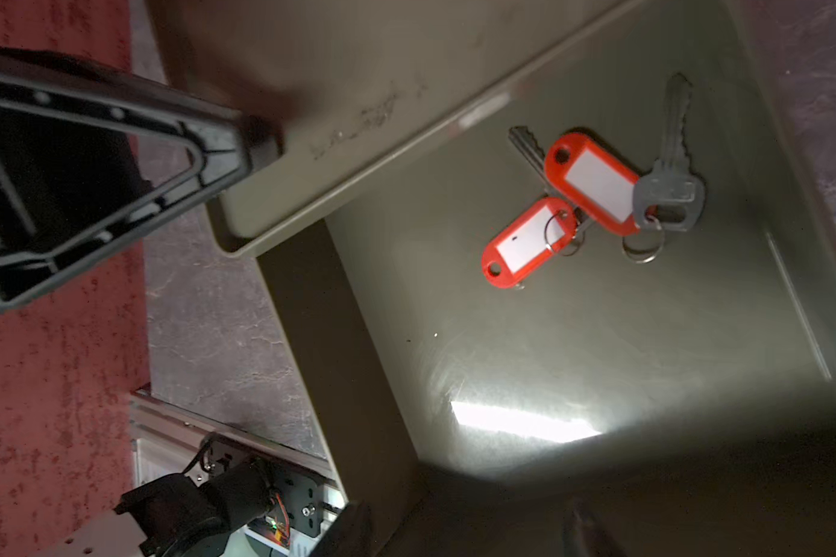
Input: In the picture, is moving to the keys at pixel (593, 187) from the centre a move towards or away from the right edge?
Output: Towards.
Input: Scanning the image from left to right, would you reach the keys at pixel (593, 187) before or after the gripper?
Output: After.
